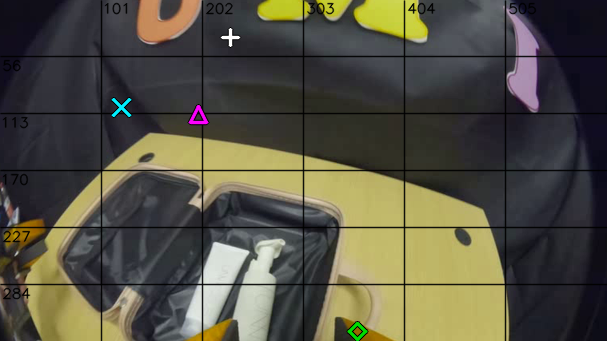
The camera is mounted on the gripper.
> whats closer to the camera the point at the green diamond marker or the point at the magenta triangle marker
The point at the green diamond marker.
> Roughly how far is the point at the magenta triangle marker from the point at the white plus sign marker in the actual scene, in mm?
About 269 millimeters.
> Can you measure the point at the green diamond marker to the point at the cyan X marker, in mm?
About 816 millimeters.
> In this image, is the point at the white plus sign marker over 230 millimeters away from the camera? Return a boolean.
True
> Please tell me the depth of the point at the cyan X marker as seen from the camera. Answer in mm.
About 619 millimeters.
